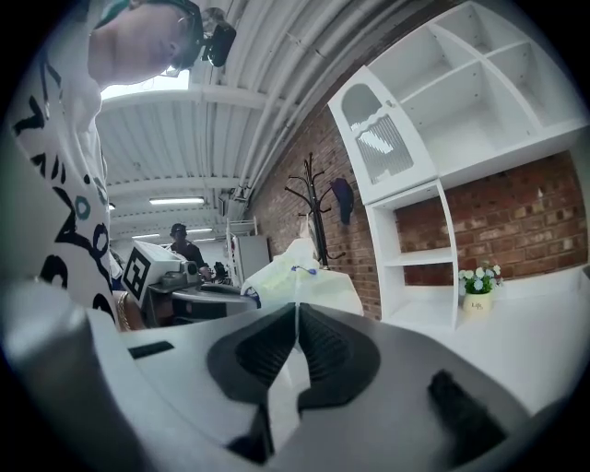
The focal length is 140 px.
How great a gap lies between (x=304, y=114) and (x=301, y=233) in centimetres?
137.7

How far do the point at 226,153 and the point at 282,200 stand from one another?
1408 mm

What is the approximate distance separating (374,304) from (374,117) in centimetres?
108.8

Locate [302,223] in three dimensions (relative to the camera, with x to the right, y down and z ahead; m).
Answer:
(0.045, -0.084, 0.969)

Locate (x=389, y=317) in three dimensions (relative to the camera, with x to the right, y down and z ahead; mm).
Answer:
(404, 356, 486)

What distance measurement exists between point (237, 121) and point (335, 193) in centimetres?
181.5

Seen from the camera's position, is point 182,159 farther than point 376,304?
Yes

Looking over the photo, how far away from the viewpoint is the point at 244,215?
4163mm

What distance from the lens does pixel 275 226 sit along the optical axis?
2240 mm

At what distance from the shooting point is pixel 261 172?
7.137ft

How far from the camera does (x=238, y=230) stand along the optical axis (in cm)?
312.7

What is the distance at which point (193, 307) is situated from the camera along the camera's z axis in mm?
125

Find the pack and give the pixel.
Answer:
(299, 277)

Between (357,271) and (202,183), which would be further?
(202,183)

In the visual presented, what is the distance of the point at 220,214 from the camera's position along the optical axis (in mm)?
3750

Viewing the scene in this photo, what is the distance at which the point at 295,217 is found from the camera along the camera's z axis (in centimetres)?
167.6

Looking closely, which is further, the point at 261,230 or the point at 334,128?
the point at 261,230

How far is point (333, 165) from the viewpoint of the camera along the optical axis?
1078mm
